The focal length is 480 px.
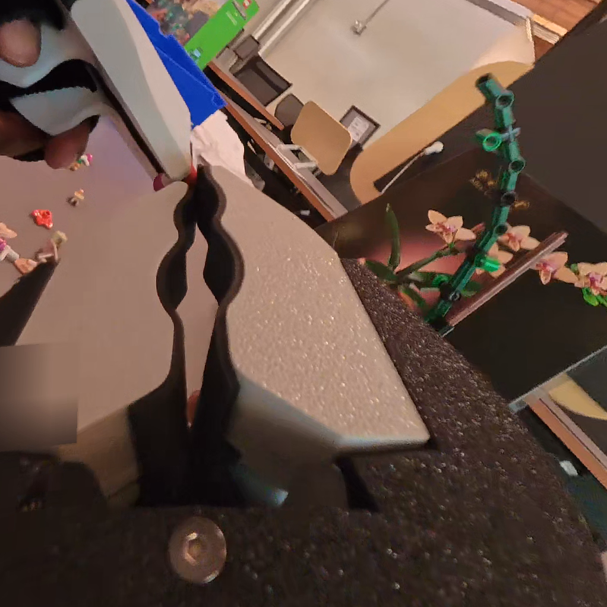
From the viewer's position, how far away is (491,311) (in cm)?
39.7

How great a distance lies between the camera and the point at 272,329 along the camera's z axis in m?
0.082

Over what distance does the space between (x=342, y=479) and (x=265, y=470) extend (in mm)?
17

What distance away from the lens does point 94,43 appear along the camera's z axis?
0.109 metres

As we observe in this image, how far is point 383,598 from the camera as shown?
0.054 meters

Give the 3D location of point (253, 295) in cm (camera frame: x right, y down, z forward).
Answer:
(-1.0, -0.2, 8.7)

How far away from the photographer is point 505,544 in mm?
65

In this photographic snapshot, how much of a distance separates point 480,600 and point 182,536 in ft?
0.097

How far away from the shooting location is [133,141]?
149 mm

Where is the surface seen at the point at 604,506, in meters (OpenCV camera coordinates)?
(0.815, 0.547, 1.728)

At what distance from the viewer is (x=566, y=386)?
18.42 inches

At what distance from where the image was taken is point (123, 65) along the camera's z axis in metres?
0.112

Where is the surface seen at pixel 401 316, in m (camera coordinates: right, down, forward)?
(0.015, 0.001, 0.090)

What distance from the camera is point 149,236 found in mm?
95
